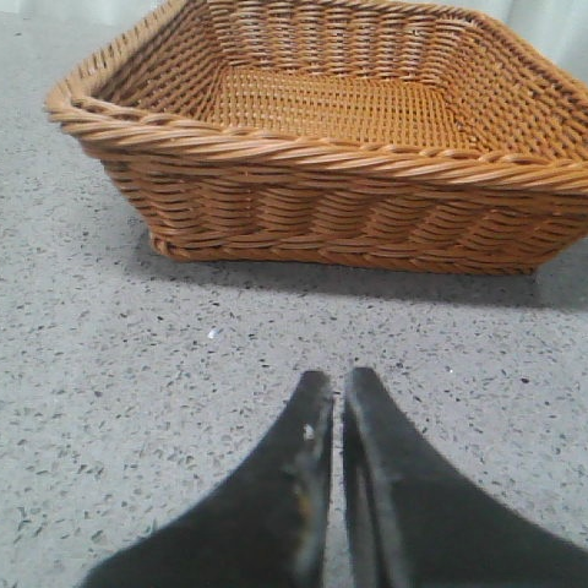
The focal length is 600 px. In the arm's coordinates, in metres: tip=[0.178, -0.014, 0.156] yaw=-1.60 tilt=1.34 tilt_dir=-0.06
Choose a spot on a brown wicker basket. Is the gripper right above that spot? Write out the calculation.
Brown wicker basket: pixel (363, 213)
Where the gripper would land: (301, 587)
Offset right in the image ≈ 0.014 m
Offset up in the image ≈ 0.129 m
Image right, in the arm's axes = (cos(yaw), sin(yaw)) = (cos(-1.60), sin(-1.60)) = (-0.029, -1.000)
Image up, in the arm's axes = (-sin(yaw), cos(yaw)) = (1.000, -0.029)
Move = offset right × image right + offset up × image up = 0.014 × (-0.029, -1.000) + 0.129 × (1.000, -0.029) = (0.129, -0.018) m
Target = tip + move = (0.178, -0.014) + (0.129, -0.018) = (0.307, -0.032) m
Length of the move = √(0.129² + (-0.018)²) = 0.130 m
Lined up (within 0.02 m)? 0.130 ≥ 0.02, so no
